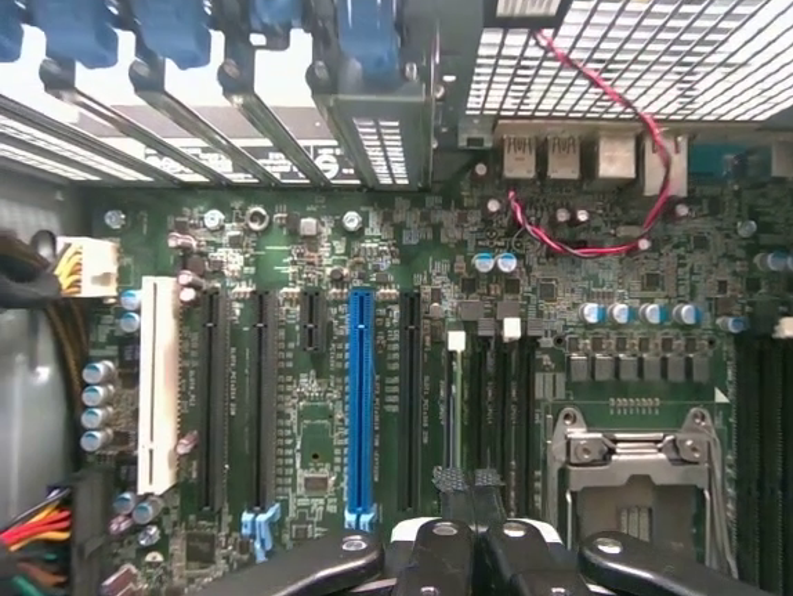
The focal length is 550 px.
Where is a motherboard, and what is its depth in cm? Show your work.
Location: (366, 340)
Edges: (90, 393), (735, 355)
Apparent span = √((735 - 90)² + (393 - 355)²) = 646 px
True span ≈ 26.9 cm
Depth = focal length × true span / apparent span = 550 × 26.9 / 646 = 22.9 cm
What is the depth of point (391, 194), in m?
0.232
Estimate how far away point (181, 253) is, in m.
0.228
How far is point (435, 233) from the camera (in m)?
0.232
